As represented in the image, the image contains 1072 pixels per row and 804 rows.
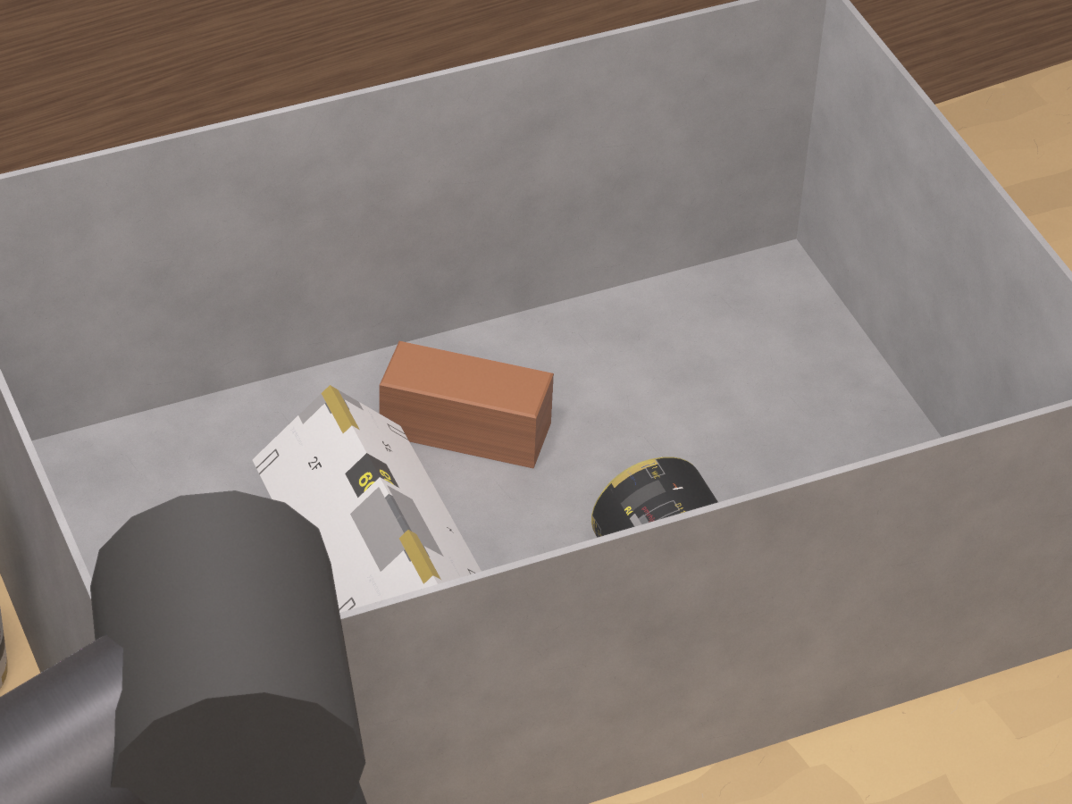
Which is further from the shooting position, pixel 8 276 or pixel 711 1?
pixel 711 1

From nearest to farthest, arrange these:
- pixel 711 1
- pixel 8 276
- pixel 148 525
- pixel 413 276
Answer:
pixel 148 525, pixel 8 276, pixel 413 276, pixel 711 1

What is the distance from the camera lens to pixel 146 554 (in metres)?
1.321

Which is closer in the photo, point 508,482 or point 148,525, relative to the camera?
point 148,525

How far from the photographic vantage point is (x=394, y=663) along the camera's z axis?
1.573m

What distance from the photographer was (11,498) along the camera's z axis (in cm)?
171.2

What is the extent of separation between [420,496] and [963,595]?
12.87 inches

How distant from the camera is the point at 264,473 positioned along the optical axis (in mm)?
1831

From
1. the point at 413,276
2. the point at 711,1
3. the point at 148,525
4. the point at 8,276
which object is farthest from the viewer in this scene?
the point at 711,1

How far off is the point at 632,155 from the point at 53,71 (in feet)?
4.395

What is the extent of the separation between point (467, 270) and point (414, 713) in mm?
447

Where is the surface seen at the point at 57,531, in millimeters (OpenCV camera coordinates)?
(-251, 68, 1581)

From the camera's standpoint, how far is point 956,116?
2.195 metres

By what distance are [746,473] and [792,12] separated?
0.298m

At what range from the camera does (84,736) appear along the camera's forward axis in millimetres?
1280

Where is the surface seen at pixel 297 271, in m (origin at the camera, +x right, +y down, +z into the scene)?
(-0.152, -0.083, 1.915)

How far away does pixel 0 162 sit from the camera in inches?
120.34

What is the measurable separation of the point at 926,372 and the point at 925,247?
90 millimetres

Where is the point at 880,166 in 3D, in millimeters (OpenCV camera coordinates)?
(221, -151, 1934)

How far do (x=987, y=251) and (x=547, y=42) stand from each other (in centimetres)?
146.0

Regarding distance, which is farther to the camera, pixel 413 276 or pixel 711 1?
pixel 711 1

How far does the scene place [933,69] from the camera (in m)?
3.221

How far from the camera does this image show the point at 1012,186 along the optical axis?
2.141 m
